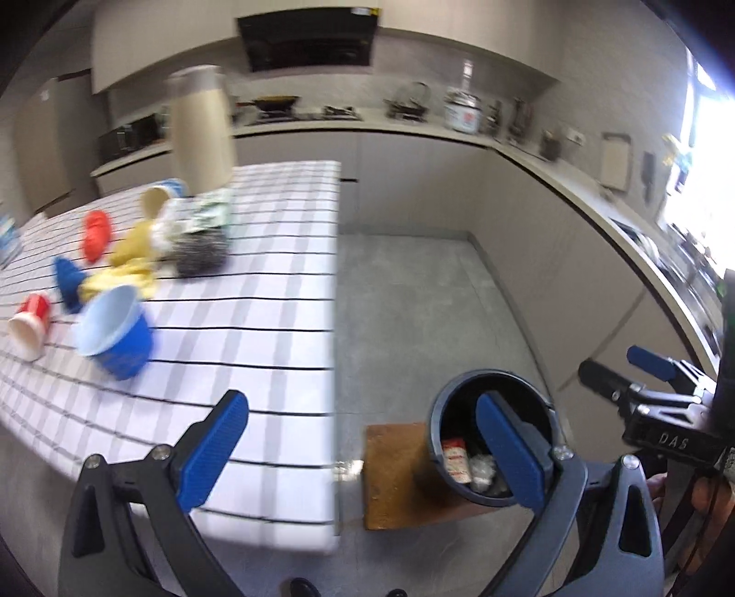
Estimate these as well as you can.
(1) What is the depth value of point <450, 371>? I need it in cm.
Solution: 122.2 cm.
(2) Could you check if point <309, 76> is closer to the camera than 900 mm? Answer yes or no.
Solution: No.
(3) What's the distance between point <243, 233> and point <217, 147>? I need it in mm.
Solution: 232 mm.
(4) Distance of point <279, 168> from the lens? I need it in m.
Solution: 0.544 m.
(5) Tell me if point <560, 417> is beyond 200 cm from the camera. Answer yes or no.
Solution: No.
